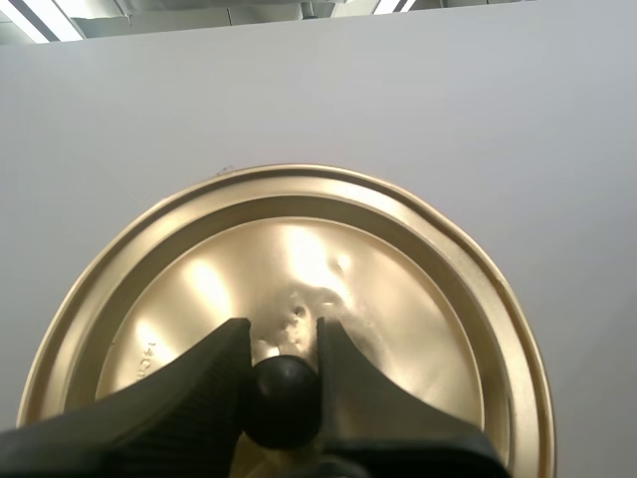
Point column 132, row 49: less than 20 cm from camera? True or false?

False.

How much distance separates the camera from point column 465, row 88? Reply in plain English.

The estimated depth of point column 465, row 88 from the camera is 39.5 cm.

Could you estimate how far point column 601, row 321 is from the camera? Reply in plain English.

From the lens, point column 601, row 321 is about 45.2 cm away.

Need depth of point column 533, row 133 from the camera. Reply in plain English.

In camera coordinates, point column 533, row 133 has a depth of 41.8 cm.

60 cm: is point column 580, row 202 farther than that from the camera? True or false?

False.

